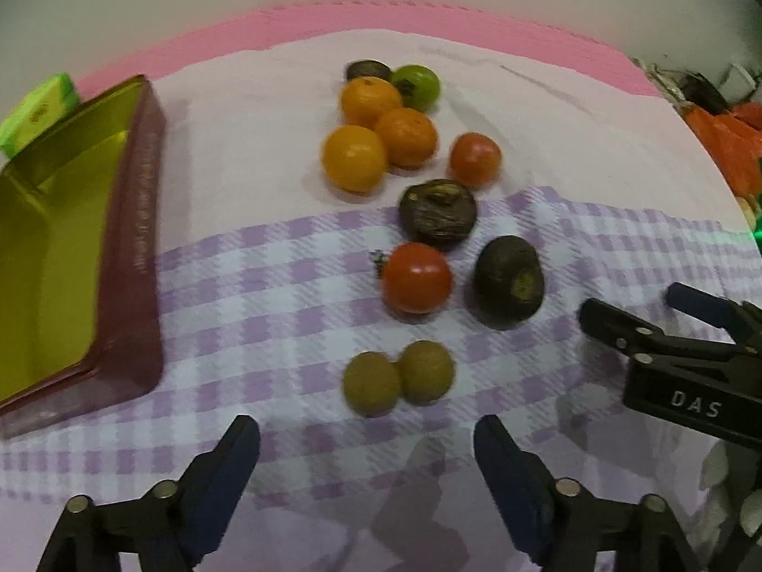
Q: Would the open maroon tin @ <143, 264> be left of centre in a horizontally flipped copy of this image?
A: no
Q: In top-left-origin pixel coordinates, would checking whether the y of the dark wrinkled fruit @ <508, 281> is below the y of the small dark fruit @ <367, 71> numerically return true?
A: no
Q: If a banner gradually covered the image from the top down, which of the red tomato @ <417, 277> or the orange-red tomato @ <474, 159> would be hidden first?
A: the orange-red tomato
